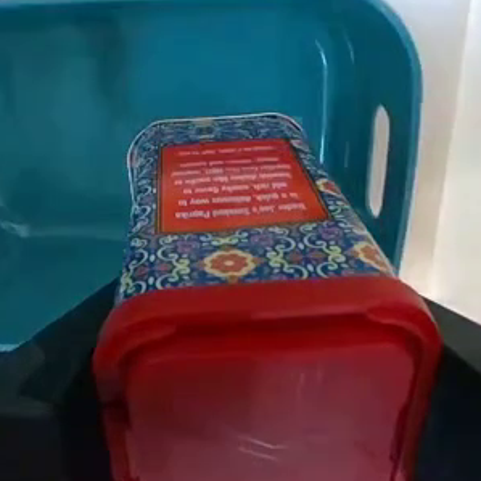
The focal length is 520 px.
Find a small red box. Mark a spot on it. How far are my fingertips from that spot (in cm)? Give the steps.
Where the fingertips would meet: at (252, 295), depth ~ 11.0 cm
Small red box: at (266, 359), depth ~ 6.6 cm
Forward = object depth - fingertip depth = 6.6 - 11.0 = -4.4 cm
Right of the fingertips ~ -0.2 cm
Down from the fingertips ~ 0.1 cm
Distance = sqrt(forward**2 + right**2 + down**2) = sqrt((-4.4)**2 + (-0.2)**2 + 0.1**2) = 4.4 cm
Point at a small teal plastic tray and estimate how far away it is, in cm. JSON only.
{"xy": [18, 86], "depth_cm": 18.7}
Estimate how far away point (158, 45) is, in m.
0.181
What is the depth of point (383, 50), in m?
0.136
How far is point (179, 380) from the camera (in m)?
0.067
